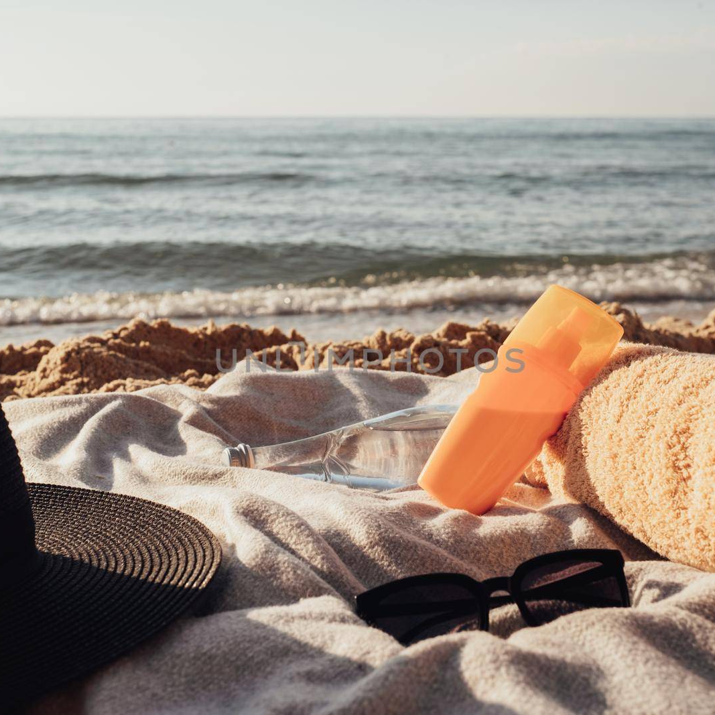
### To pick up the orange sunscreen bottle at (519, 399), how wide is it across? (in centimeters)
5.7 cm

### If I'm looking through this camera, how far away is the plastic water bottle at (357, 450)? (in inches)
34.8 in

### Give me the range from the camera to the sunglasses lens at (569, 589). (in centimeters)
62.9 cm

